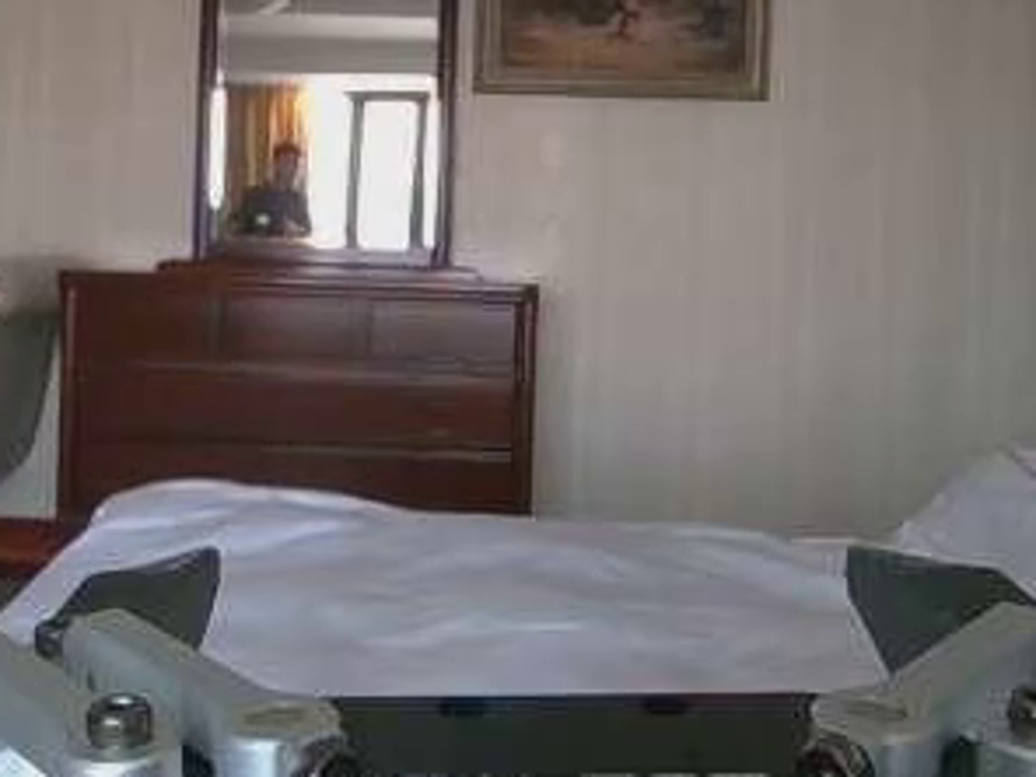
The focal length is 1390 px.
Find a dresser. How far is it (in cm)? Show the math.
Location: (372, 383)
Edges: (64, 390), (530, 390)
Apparent size = 530 - 64 = 466 px
Actual size ~ 109.0 cm
Depth = focal length * actual size / apparent size = 1390 * 109.0 / 466 = 325.1 cm
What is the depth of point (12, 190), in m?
3.688
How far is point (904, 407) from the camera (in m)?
3.623
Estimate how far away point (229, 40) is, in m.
3.632
